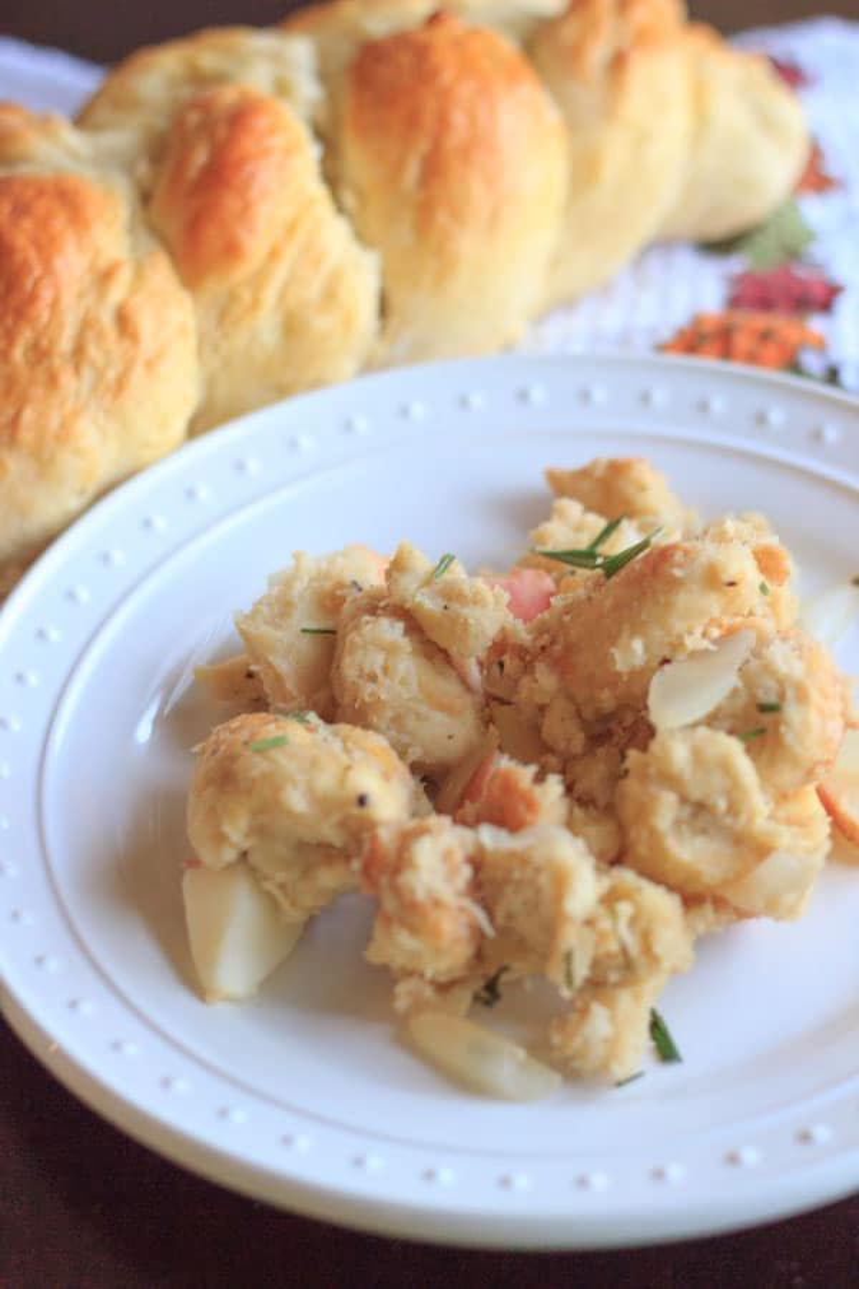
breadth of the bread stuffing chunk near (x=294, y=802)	4.6 centimetres
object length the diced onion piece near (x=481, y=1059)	3.1 centimetres
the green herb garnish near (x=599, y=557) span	2.9 centimetres
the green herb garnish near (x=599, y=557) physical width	1.1 centimetres
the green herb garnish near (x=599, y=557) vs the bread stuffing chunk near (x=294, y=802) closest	the bread stuffing chunk
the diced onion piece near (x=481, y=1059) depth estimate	42.9 centimetres
